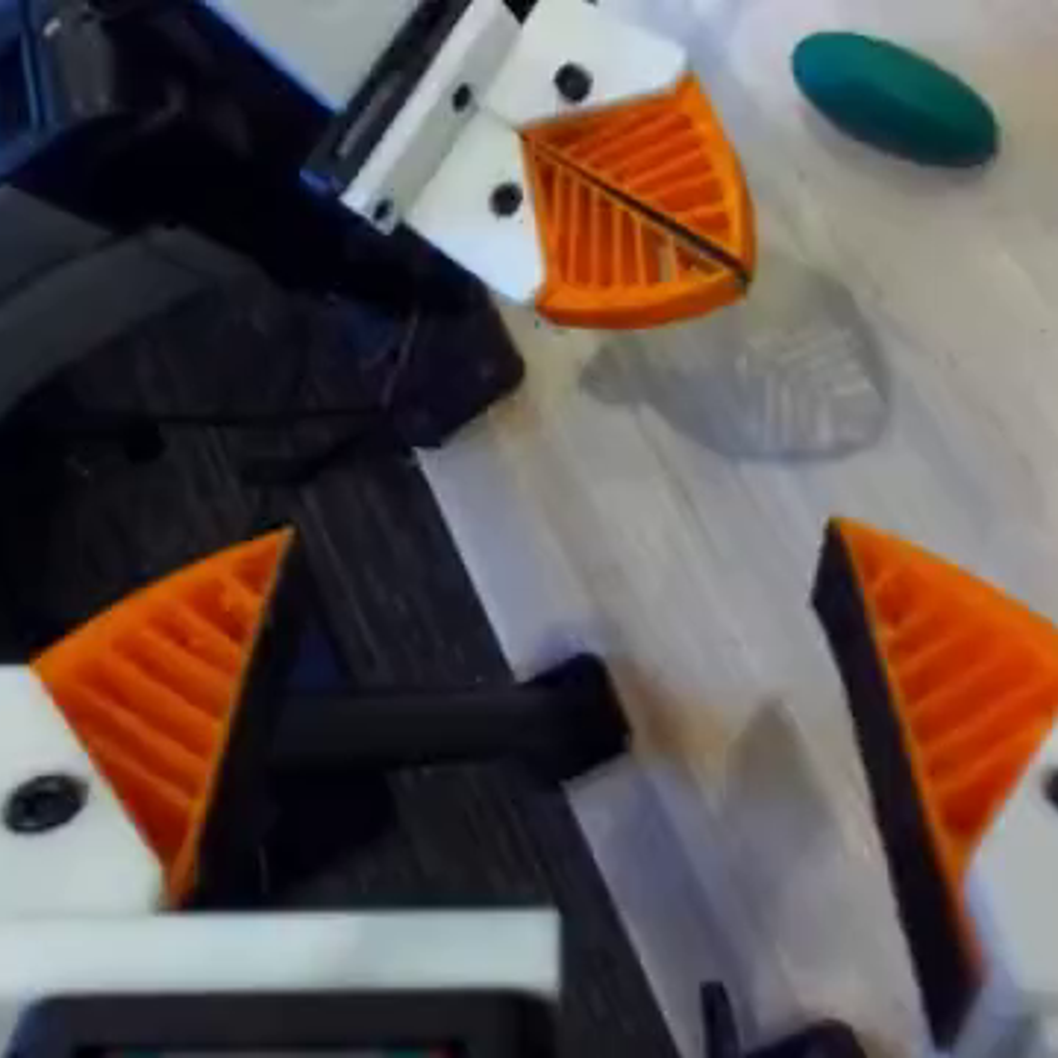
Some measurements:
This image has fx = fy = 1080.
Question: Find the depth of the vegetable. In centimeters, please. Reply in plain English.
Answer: Measured from the camera, the vegetable is 41.8 cm away.

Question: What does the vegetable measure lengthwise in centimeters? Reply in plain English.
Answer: The longest measurement of the vegetable is around 9.3 cm.

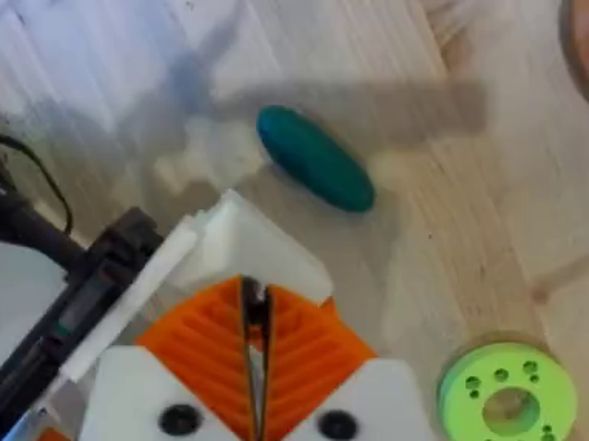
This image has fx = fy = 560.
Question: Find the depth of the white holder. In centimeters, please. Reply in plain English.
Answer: Measured from the camera, the white holder is 20.1 cm away.

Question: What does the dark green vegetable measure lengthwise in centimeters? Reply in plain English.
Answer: The longest measurement of the dark green vegetable is around 9.1 cm.

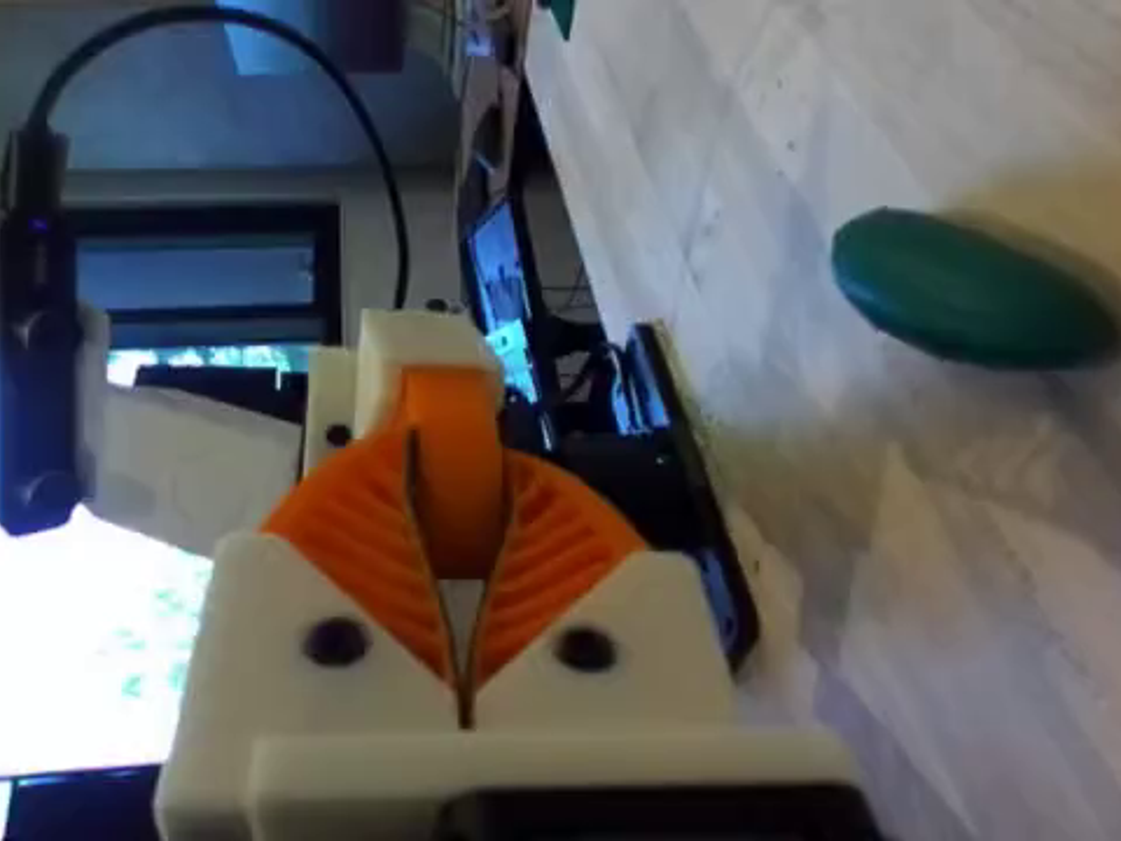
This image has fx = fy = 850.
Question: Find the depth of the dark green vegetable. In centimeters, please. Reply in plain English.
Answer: Measured from the camera, the dark green vegetable is 20.2 cm away.

